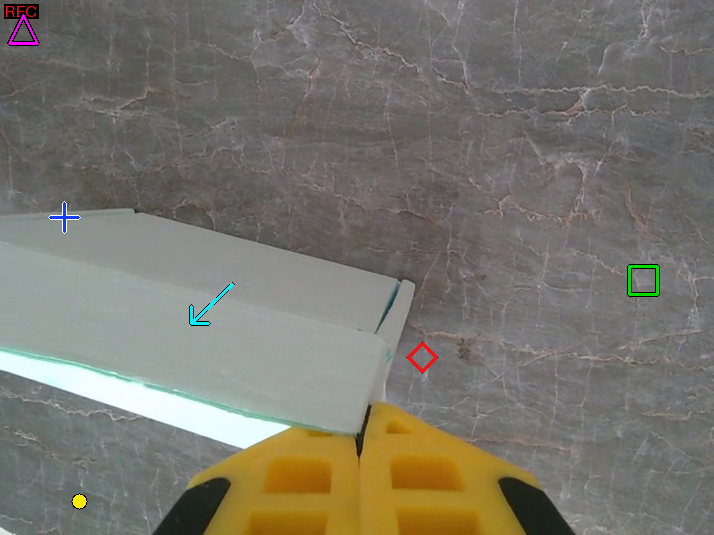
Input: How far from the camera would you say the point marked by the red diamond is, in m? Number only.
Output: 0.219
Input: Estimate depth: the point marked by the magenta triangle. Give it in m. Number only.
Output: 0.227
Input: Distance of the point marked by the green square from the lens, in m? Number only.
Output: 0.200
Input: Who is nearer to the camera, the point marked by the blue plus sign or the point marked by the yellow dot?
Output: point marked by the blue plus sign
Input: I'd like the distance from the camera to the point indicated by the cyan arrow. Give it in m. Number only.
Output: 0.110
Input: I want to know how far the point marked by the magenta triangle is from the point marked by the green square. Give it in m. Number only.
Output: 0.335
